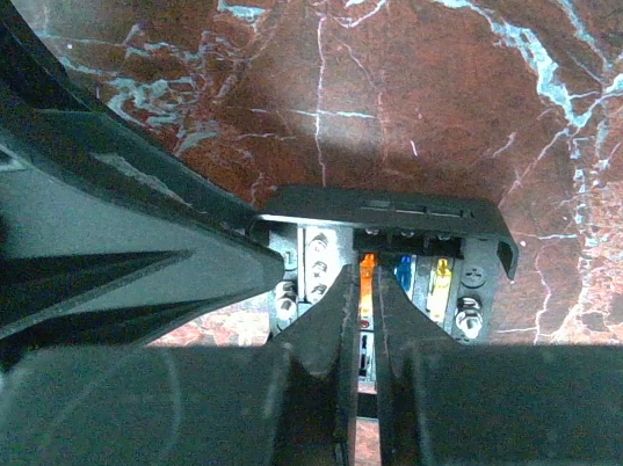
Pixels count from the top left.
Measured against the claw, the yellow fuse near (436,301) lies right.
